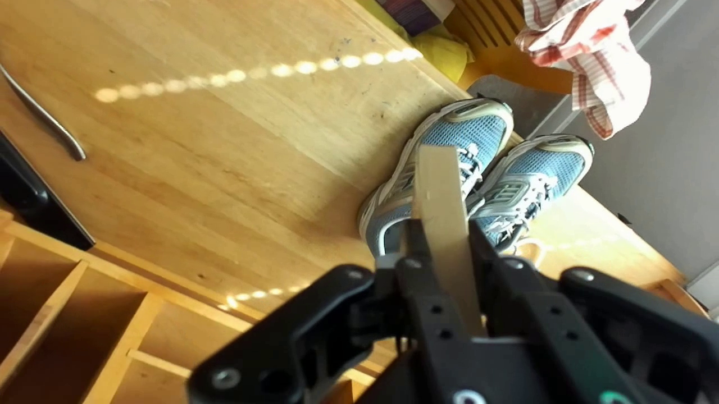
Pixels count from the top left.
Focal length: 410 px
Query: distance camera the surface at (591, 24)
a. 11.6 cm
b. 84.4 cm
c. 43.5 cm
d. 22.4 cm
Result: c
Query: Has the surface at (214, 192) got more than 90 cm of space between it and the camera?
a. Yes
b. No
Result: b
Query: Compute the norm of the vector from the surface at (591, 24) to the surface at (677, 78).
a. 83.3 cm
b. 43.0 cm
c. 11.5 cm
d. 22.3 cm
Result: a
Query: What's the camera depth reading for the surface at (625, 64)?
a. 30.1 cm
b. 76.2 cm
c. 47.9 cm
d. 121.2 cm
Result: c
